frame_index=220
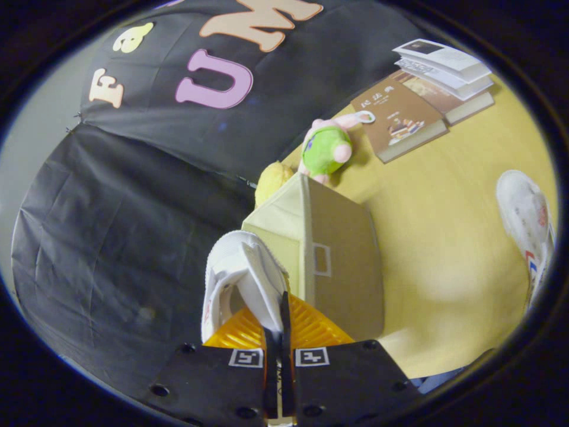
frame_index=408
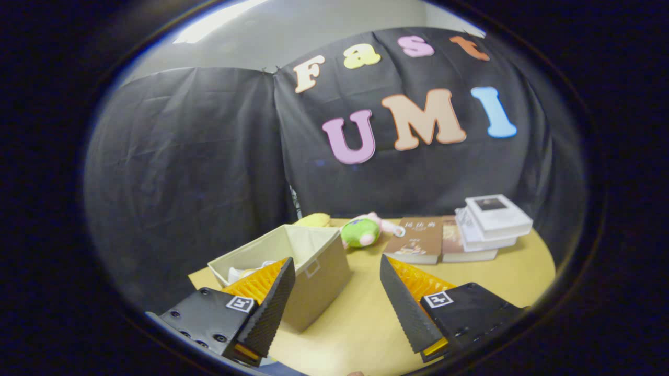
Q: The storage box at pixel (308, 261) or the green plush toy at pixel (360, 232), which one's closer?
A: storage box
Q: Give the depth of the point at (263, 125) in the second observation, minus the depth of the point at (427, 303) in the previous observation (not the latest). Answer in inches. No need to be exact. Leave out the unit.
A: 30
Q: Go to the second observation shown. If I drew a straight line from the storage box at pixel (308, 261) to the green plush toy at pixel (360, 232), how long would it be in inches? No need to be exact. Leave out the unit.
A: 11
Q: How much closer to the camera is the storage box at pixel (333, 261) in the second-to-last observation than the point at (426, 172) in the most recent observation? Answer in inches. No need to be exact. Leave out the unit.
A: 19
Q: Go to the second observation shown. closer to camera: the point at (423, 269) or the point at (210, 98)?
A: point at (423, 269)
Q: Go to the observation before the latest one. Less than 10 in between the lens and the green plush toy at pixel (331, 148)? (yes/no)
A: No
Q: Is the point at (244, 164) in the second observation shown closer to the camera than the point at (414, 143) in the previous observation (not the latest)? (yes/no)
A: No
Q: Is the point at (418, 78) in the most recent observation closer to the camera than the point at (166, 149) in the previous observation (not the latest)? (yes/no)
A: Yes
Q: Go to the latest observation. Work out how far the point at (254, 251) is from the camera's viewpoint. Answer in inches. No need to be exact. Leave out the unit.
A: 15
